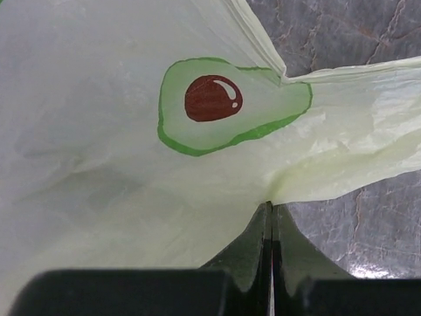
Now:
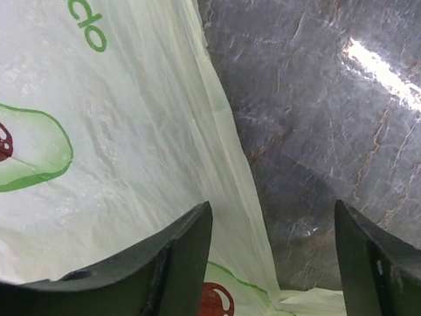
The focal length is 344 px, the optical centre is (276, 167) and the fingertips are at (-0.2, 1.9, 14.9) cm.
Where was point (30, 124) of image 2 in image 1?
out of view
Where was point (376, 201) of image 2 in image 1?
[298, 22]
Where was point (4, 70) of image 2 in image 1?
out of view
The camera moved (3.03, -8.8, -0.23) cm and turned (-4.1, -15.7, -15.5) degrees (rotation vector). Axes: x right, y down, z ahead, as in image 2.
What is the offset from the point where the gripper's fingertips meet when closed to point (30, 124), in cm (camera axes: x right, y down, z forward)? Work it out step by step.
Same point in image 1: out of view, so can't triangulate
Depth ≈ 14.9 cm
Right of the camera = (x - centre x) * depth / focal length = (30 - 276) * 14.9 / 344 = -10.7 cm
Down from the camera = (y - centre y) * depth / focal length = (124 - 167) * 14.9 / 344 = -1.9 cm
From the fingertips = (right, down, depth) - fingertips = (-10.7, -1.9, 14.9) - (-0.2, 1.9, 14.9) = (-10.5, -3.8, 0.0) cm
Between the fingers? no
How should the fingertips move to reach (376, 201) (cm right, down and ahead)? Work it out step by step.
Same point in image 1: (298, 22)
Lens distortion: small
Corrected for the turn = (298, 22) rotated by (4.1, 15.7, 15.5) degrees = (445, 6)
Shift in y = 6 - 201 = -195 px
Pixels from centre = 6 - 167 = -161 px
Depth = (focal length * move down - pixels from centre * move ahead) / shift = (344 * (-8.8) - (-161) * (-0.23)) / (-195) = (-3027.2 - 37.03) / (-195) = -3064.23 / (-195) = 15.7 cm
Right of the camera = (x - centre x) * depth / focal length = (376 - 276) * 15.7 / 344 = 4.6 cm
Down from the camera = (y - centre y) * depth / focal length = (201 - 167) * 15.7 / 344 = 1.6 cm
From the fingertips = (right, down, depth) - fingertips = (4.6, 1.6, 15.7) - (-0.2, 1.9, 14.9) = (4.8, -0.3, 0.8) cm
Between the fingers? maybe
